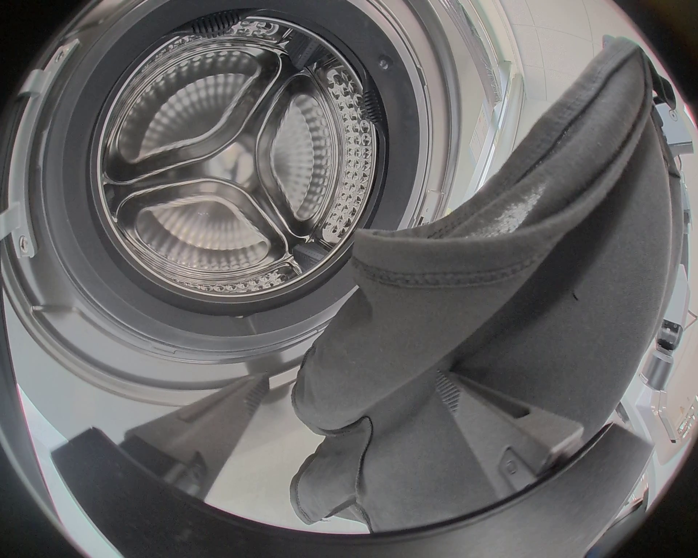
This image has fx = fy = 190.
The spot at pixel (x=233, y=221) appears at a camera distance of 34.9 cm.
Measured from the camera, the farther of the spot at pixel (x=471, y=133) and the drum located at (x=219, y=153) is the drum located at (x=219, y=153).
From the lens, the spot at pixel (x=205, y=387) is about 14.3 cm away.
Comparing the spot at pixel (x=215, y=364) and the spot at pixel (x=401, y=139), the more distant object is the spot at pixel (x=401, y=139).
